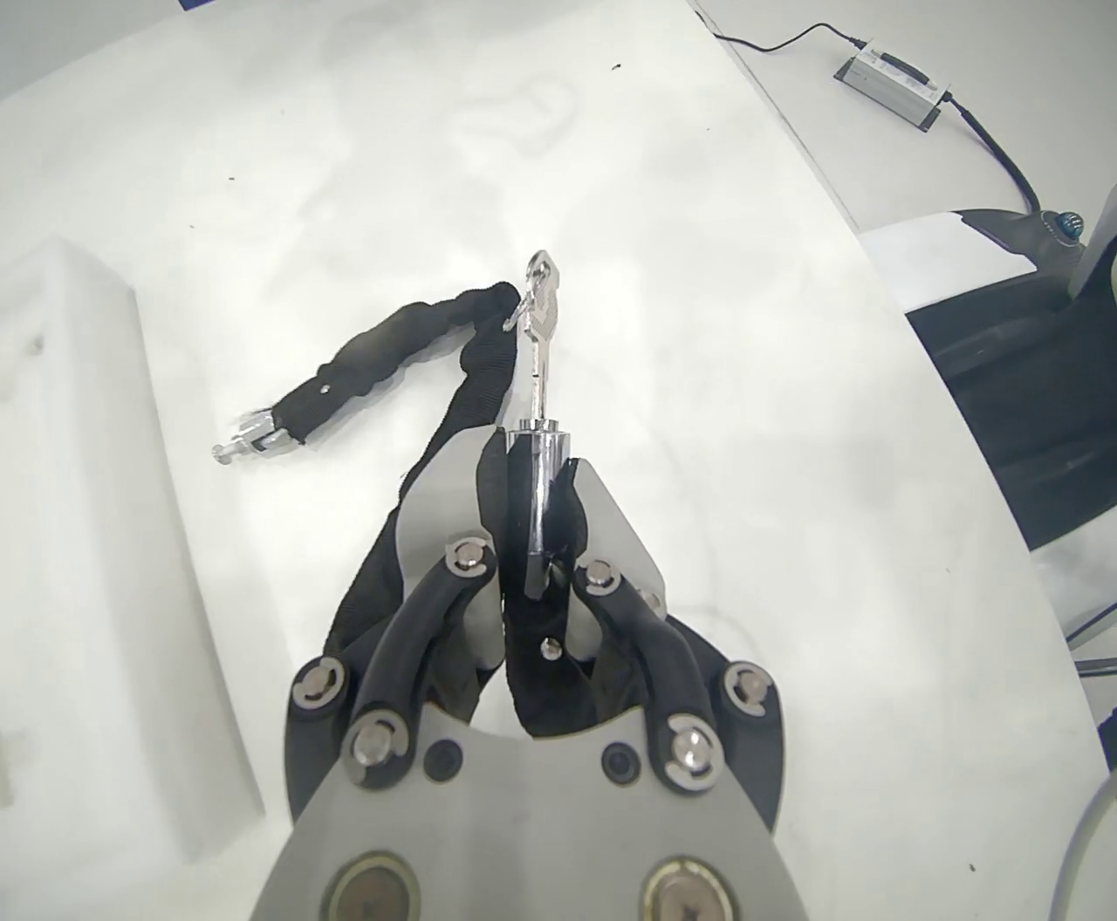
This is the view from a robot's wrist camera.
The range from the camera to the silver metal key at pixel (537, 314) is 137 millimeters.
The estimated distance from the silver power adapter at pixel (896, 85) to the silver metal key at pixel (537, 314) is 1579 millimeters.
